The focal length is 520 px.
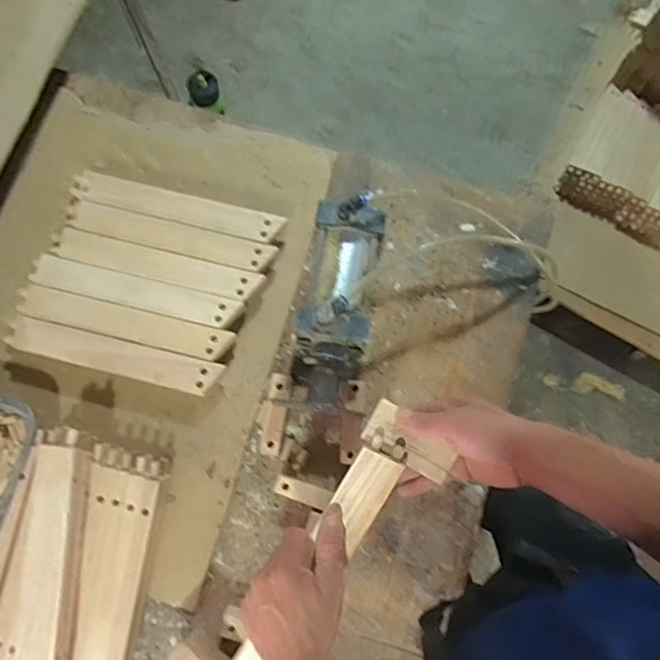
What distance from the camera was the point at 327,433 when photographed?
2.316 feet

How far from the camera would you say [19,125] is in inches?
29.14

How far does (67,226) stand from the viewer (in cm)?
72.4

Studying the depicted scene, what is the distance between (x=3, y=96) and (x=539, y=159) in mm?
1257

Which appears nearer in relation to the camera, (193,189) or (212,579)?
(212,579)

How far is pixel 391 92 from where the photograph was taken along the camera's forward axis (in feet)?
5.083

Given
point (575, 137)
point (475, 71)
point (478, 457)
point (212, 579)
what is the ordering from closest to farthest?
point (478, 457) → point (212, 579) → point (575, 137) → point (475, 71)

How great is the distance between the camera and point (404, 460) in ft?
1.626

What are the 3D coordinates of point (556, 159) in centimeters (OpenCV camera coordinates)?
(60.6, -45.7, 137.7)

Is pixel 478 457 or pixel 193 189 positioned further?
pixel 193 189

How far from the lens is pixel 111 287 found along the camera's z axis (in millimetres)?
699

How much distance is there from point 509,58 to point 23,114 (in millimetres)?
1350

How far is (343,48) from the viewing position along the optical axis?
1581mm

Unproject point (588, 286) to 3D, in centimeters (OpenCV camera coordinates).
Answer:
(66.1, -11.2, 131.8)

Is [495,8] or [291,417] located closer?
[291,417]

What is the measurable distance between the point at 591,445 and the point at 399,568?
1.131 ft

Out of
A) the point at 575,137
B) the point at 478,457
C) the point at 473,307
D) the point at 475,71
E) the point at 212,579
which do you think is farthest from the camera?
the point at 475,71

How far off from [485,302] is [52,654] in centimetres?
68.6

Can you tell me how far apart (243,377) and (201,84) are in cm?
94.2

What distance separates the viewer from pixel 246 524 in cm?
67.8

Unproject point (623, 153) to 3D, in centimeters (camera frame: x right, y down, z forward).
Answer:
(73.2, -44.0, 128.7)

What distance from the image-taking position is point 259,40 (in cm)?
156.9

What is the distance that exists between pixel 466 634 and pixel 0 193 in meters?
0.825
